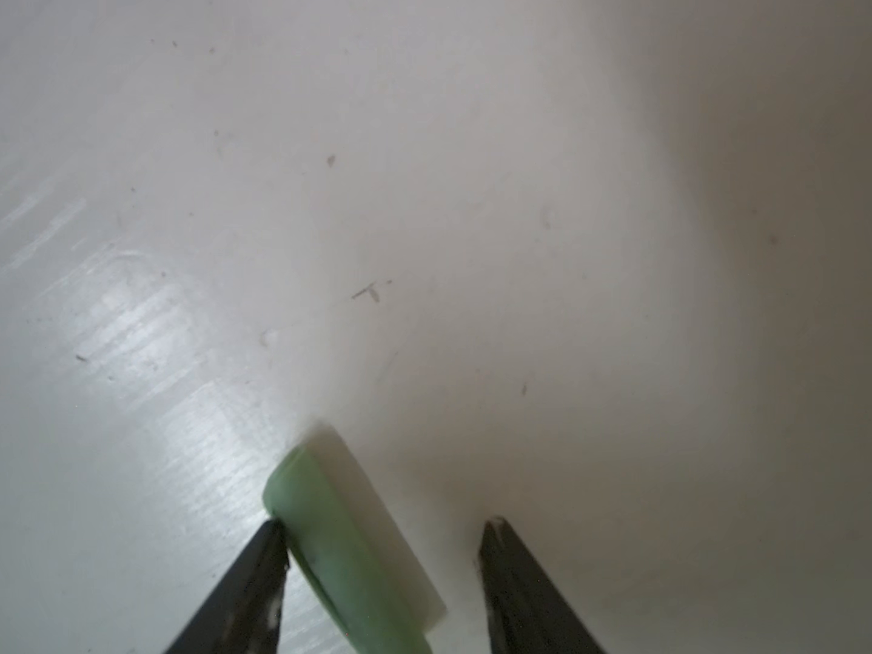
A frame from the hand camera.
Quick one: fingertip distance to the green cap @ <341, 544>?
0.9 cm

